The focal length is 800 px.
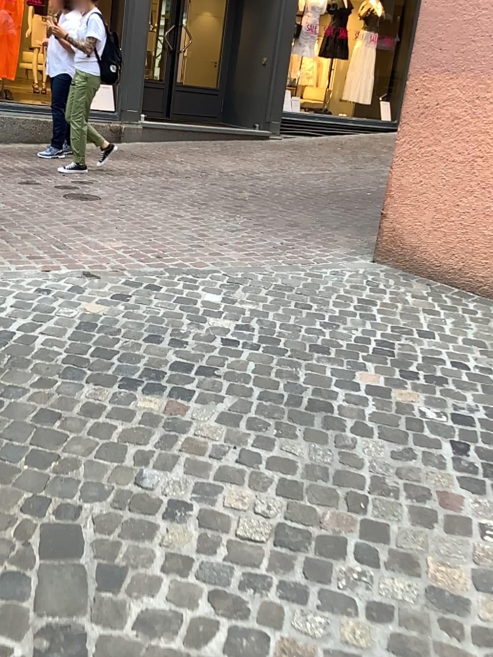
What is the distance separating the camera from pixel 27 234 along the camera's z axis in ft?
14.9

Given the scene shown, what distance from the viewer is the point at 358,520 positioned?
2.31m

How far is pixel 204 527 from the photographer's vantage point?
2.20 m

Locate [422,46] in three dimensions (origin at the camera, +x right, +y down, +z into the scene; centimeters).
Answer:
(95, -153, 434)

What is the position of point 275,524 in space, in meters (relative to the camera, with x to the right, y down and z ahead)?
(0.08, 0.54, 2.25)

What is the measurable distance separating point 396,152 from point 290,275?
3.16ft

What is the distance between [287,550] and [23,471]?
794 millimetres

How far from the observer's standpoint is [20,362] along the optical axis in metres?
2.93

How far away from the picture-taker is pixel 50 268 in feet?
13.1

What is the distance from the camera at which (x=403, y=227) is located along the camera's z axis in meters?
4.57

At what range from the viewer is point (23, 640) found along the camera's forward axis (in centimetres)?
176

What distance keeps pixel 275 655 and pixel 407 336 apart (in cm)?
205

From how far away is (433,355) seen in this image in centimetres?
346

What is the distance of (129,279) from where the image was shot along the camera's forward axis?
3966 millimetres

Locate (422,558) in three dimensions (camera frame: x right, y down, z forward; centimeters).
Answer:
(47, 61, 219)

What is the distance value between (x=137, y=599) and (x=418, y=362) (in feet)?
5.95

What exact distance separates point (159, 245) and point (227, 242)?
43 centimetres
